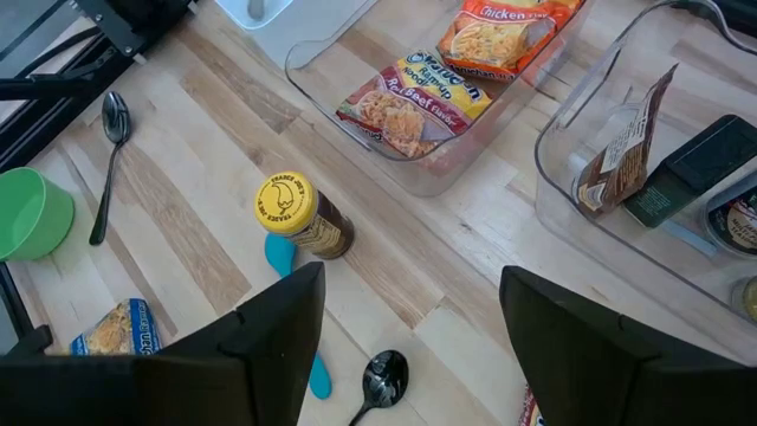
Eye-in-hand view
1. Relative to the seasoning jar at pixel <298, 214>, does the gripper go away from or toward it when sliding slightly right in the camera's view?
Away from.
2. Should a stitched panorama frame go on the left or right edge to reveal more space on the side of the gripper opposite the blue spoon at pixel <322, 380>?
Right.
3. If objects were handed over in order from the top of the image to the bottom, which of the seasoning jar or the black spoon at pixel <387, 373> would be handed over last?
The black spoon.
